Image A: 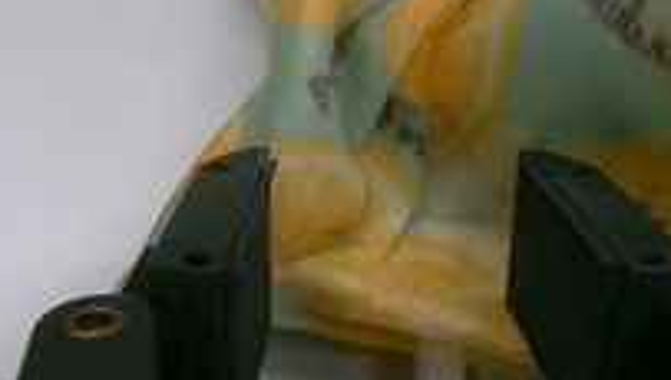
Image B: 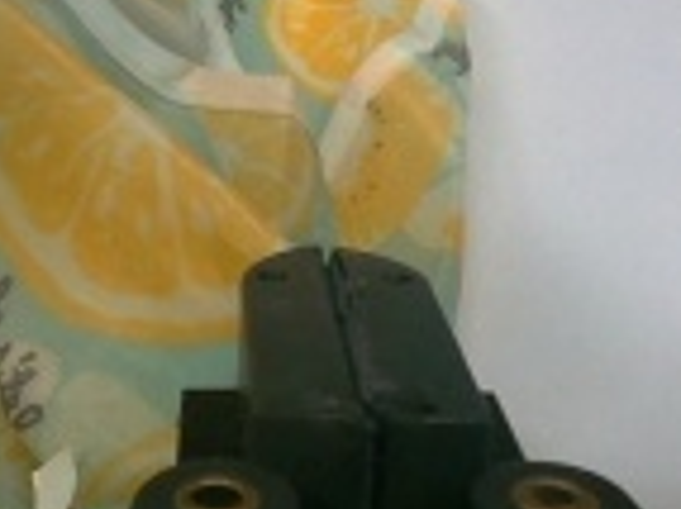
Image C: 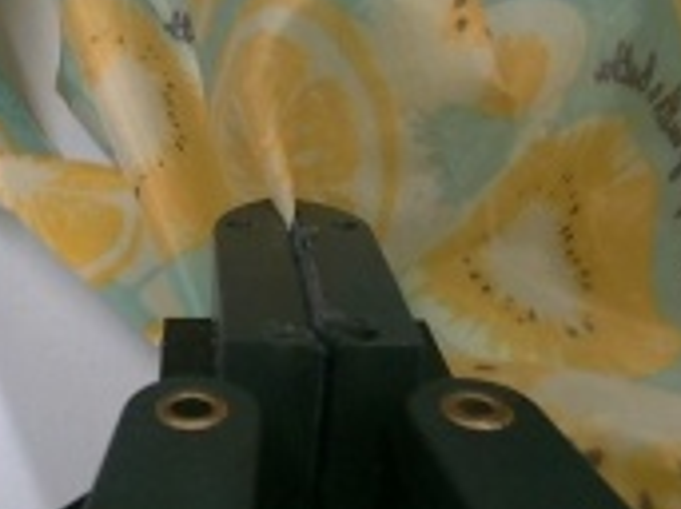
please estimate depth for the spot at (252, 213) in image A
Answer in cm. 9.0 centimetres
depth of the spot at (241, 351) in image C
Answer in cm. 7.8 centimetres
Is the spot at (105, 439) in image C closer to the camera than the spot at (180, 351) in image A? no
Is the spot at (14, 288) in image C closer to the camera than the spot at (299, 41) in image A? no
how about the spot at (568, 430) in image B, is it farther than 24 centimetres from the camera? no
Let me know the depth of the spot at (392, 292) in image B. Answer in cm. 9.8 centimetres
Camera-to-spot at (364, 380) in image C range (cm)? 7.9 centimetres
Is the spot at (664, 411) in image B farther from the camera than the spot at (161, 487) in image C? yes
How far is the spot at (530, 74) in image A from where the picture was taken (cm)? 10.5 centimetres
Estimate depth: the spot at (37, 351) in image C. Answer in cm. 16.8 centimetres
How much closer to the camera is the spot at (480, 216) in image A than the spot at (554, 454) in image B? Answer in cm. 4.9 centimetres
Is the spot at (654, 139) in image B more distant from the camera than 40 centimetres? no
